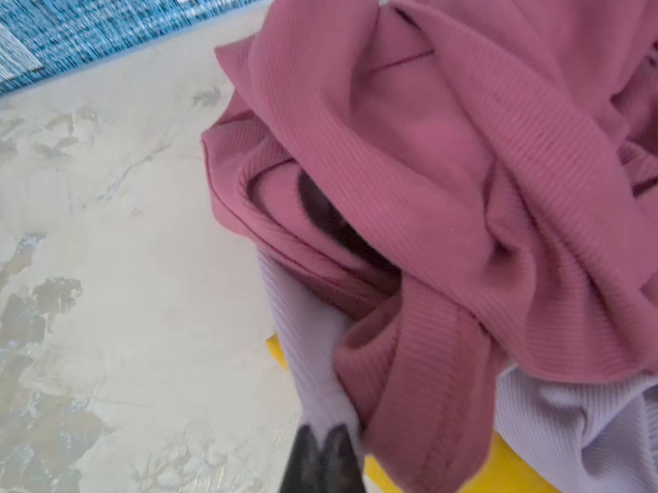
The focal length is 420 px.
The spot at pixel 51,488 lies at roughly 9.4 inches from the camera.
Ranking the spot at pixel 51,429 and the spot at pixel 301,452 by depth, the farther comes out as the spot at pixel 51,429.
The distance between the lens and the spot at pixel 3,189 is 12.6 inches.
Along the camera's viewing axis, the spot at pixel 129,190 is 11.6 inches out.
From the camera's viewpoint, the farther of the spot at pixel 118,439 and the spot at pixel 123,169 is the spot at pixel 123,169.
